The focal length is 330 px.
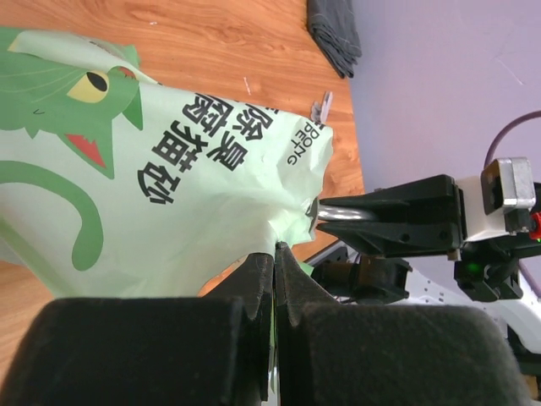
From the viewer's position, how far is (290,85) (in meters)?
0.578

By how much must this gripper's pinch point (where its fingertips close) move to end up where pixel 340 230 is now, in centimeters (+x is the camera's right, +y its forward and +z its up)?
(6.3, 17.1, -0.5)

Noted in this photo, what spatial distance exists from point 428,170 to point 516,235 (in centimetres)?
46.3

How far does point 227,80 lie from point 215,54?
0.037 meters

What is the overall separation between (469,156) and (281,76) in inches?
17.73

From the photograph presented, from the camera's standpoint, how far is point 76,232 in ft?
0.548

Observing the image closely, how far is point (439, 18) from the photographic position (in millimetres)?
691

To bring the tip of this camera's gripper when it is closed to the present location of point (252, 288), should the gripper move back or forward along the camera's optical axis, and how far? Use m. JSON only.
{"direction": "back", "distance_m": 0.061}

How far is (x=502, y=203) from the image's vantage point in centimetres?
25.9

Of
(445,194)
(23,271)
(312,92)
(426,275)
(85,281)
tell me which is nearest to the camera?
(85,281)

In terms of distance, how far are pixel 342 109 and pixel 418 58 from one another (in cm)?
20.2

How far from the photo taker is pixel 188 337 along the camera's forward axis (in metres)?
0.032

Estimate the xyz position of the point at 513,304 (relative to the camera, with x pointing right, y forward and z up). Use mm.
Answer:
(306, 419, -126)

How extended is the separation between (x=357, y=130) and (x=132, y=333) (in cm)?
86.0

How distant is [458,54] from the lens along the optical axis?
68.5 cm

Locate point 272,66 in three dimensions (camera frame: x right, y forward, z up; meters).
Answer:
(-0.005, 0.539, 0.229)

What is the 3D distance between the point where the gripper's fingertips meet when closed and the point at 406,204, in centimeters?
21.5

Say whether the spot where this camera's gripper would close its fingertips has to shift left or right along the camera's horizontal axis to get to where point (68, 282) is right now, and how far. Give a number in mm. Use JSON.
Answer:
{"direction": "left", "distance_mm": 107}

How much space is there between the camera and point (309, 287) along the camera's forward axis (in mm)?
91

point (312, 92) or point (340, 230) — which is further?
point (312, 92)

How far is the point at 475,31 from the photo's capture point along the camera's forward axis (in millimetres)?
660

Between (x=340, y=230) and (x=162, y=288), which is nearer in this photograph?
(x=162, y=288)

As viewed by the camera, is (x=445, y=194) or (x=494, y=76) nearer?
(x=445, y=194)

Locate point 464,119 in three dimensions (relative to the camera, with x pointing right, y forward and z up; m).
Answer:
(0.404, 0.700, 0.185)

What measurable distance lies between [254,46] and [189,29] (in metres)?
0.126

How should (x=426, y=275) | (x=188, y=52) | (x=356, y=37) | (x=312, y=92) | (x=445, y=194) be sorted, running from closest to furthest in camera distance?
(x=445, y=194) < (x=188, y=52) < (x=312, y=92) < (x=356, y=37) < (x=426, y=275)

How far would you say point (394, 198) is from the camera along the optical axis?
1.050ft
